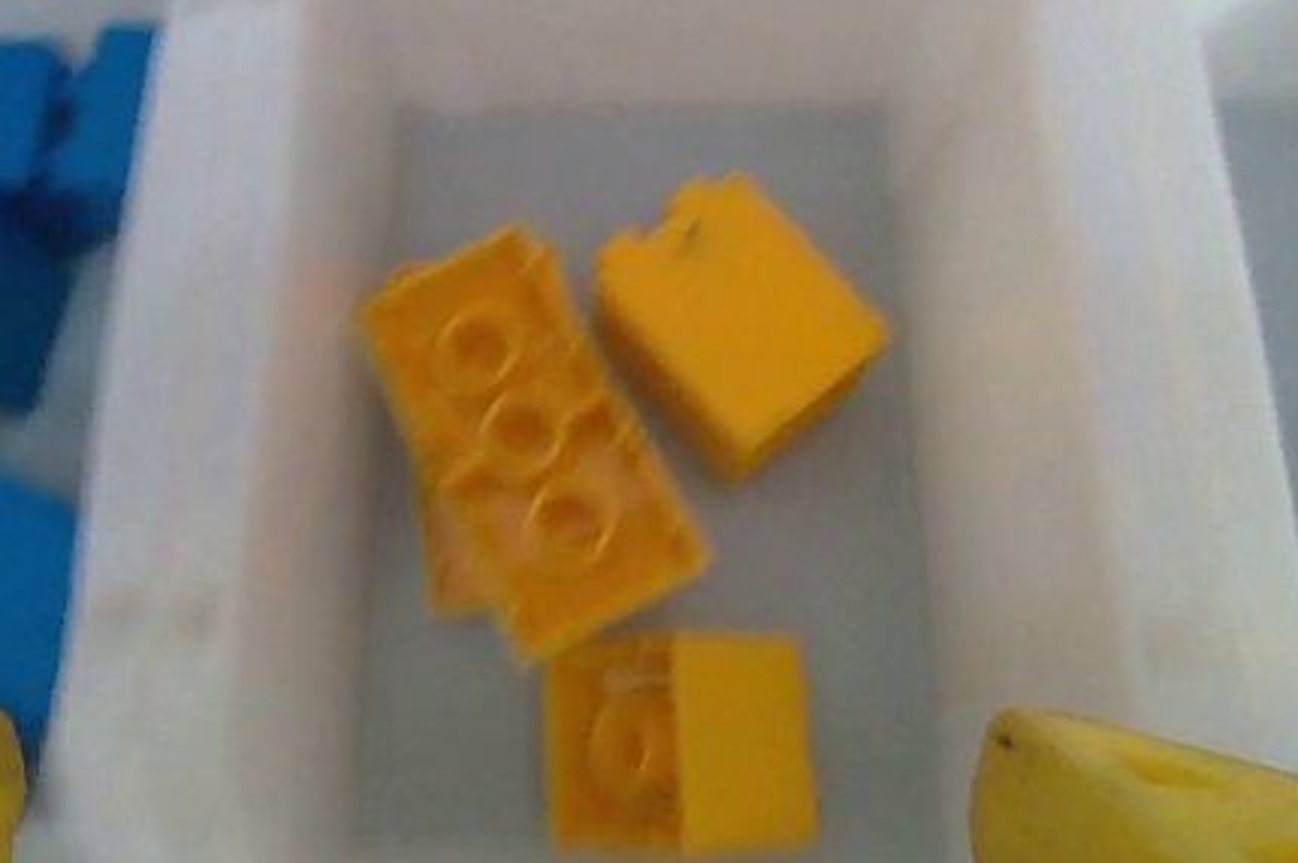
Q1. For a two-finger grasp, how wide is the yellow-orange lego at x=553, y=502? Answer in inches. Tell me briefly.
A1. The yellow-orange lego at x=553, y=502 has a width of 1.3 inches.

Q2. Compute the depth of the yellow lego at x=728, y=318 in camera coordinates. Answer in inches. Tell me briefly.
A2. The camera is separated from the yellow lego at x=728, y=318 by 7.6 inches.

Q3. In this picture, how far from the camera is the yellow-orange lego at x=553, y=502? Answer in inches. Tell me briefly.
A3. Measured from the camera, the yellow-orange lego at x=553, y=502 is 7.1 inches away.

